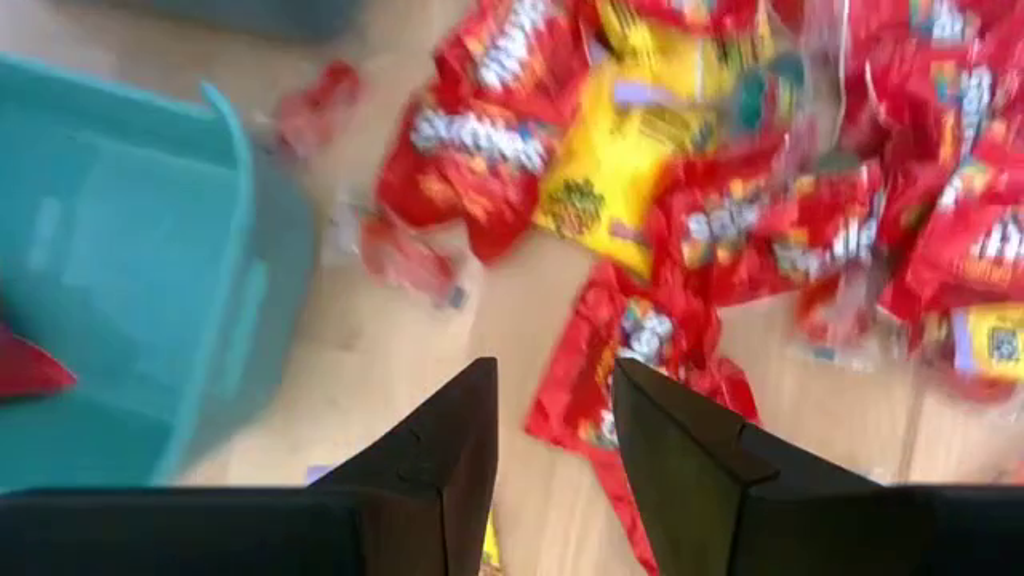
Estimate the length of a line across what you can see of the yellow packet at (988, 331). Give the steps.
True size ≈ 2.7 cm
Opposite edges: (988, 306), (988, 376)
Apparent size = 376 − 306 = 70 px
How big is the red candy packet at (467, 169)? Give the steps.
True size ≈ 5.1 cm
Opposite edges: (445, 222), (495, 104)
Apparent size = √((495 − 445)² + (222 − 104)²) = 128 px
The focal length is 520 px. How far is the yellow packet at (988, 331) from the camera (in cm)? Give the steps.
Distance = focal length × true size ÷ apparent size = 520 × 2.7 ÷ 70 = 20.1 cm
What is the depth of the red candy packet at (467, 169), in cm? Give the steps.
Distance = focal length × true size ÷ apparent size = 520 × 5.1 ÷ 128 = 20.7 cm
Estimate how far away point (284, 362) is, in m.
0.221
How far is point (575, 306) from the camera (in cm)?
22.3
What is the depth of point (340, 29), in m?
0.228
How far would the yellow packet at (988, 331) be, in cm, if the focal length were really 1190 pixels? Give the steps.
Distance = focal length × true size ÷ apparent size = 1190 × 2.7 ÷ 70 = 45.9 cm
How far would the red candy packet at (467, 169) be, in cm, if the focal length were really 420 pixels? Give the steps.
Distance = focal length × true size ÷ apparent size = 420 × 5.1 ÷ 128 = 16.7 cm
